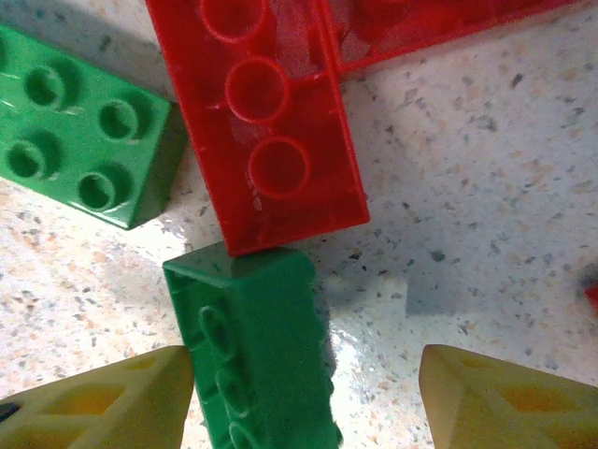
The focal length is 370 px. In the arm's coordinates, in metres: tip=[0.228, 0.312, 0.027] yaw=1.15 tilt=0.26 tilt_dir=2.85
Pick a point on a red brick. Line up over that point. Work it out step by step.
Red brick: at (271, 140)
Where the gripper would land: (305, 364)
Gap right in the image ≈ -0.006 m
Gap up in the image ≈ 0.055 m
Image right, in the arm's axes = (cos(yaw), sin(yaw)) = (cos(1.15), sin(1.15)) = (0.408, 0.913)
Image up, in the arm's axes = (-sin(yaw), cos(yaw)) = (-0.913, 0.408)
Move = gap right × image right + gap up × image up = -0.006 × (0.408, 0.913) + 0.055 × (-0.913, 0.408) = (-0.053, 0.017) m
Goal = tip + move = (0.228, 0.312) + (-0.053, 0.017) = (0.175, 0.329) m
Distance to move = √((-0.053)² + 0.017²) = 0.056 m
Lined up before the move (within 0.02 m)? 0.056 ≥ 0.02, so no
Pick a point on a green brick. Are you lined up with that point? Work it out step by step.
Green brick: at (257, 365)
Where the gripper would land: (305, 364)
Gap right in the image ≈ -0.009 m
Gap up in the image ≈ 0.010 m
Image right, in the arm's axes = (cos(yaw), sin(yaw)) = (cos(1.15), sin(1.15)) = (0.408, 0.913)
Image up, in the arm's axes = (-sin(yaw), cos(yaw)) = (-0.913, 0.408)
Move = gap right × image right + gap up × image up = -0.009 × (0.408, 0.913) + 0.010 × (-0.913, 0.408) = (-0.013, -0.004) m
Goal = tip + move = (0.228, 0.312) + (-0.013, -0.004) = (0.215, 0.308) m
Distance to move = √((-0.013)² + (-0.004)²) = 0.014 m
Lined up (within 0.02 m)? 0.014 < 0.02, so yes
